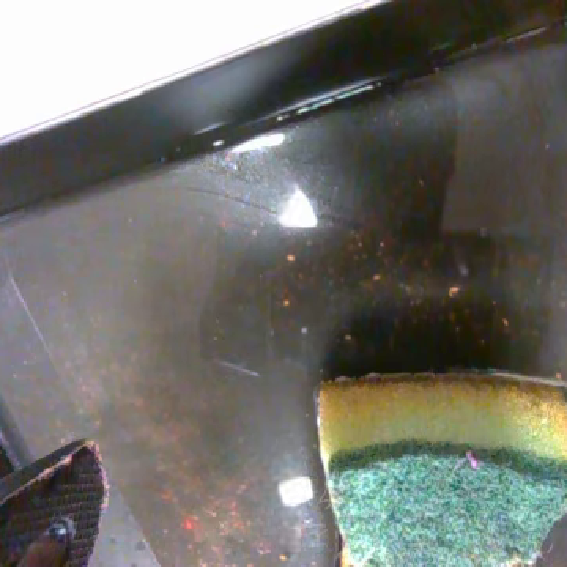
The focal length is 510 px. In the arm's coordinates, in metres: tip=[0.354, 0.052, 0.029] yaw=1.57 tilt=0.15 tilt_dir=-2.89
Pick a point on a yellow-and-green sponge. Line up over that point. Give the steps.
Yellow-and-green sponge: pixel (454, 463)
Where the gripper would land: (349, 411)
Error right in the image ≈ 0.021 m
Error up in the image ≈ -0.005 m
Image right, in the arm's axes = (cos(yaw), sin(yaw)) = (cos(1.57), sin(1.57)) = (0.001, 1.000)
Image up, in the arm's axes = (-sin(yaw), cos(yaw)) = (-1.000, 0.001)
Move = error right · image right + error up · image up = 0.021 · (0.001, 1.000) + (-0.005) · (-1.000, 0.001) = (0.005, 0.021) m
New position = tip + move = (0.354, 0.052) + (0.005, 0.021) = (0.359, 0.073) m
Length of the move = √(0.005² + 0.021²) = 0.022 m
Lined up before moving (within 0.02 m)? 0.022 ≥ 0.02, so no
